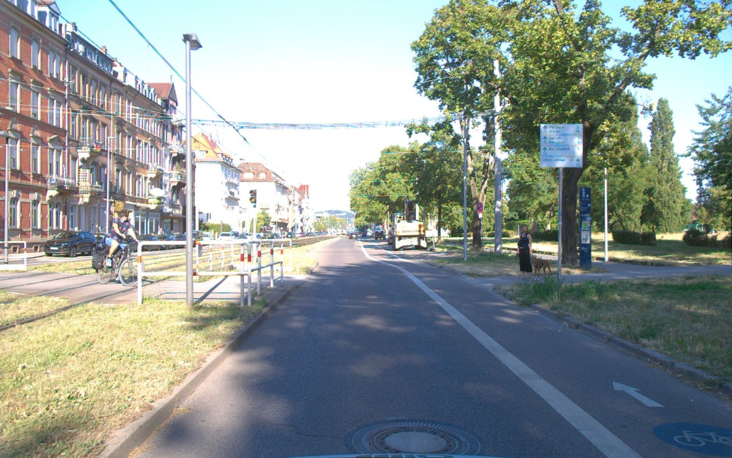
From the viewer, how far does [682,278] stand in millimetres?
16406

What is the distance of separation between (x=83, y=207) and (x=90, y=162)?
12.7 feet

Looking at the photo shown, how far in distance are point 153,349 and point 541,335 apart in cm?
566

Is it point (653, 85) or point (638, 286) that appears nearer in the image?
point (638, 286)

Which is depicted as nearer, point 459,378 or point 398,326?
point 459,378

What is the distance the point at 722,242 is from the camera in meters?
30.7

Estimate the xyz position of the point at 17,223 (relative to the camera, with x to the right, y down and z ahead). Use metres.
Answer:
(-24.45, -0.14, 42.50)

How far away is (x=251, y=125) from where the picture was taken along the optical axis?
1296 inches

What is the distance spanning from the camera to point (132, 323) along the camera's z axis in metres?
8.67

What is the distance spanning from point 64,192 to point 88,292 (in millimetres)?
37385

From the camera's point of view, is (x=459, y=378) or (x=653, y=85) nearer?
(x=459, y=378)

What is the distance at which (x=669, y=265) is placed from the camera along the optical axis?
22.2m

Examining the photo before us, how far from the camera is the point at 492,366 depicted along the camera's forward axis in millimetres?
7189

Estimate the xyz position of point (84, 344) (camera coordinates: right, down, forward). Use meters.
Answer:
(-3.40, 1.34, 7.27)

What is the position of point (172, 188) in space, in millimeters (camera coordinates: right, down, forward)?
(-25407, -4417, 78426)

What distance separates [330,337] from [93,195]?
4920 centimetres

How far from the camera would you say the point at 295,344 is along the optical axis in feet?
27.7

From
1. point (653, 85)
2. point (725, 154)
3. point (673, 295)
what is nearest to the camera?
point (673, 295)

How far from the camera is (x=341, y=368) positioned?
7.04 metres

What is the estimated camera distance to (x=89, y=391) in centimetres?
508

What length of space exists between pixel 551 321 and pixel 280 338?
198 inches

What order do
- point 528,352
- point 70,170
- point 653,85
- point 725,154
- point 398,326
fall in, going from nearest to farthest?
point 528,352
point 398,326
point 653,85
point 725,154
point 70,170

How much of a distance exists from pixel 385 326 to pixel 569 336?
2.89m
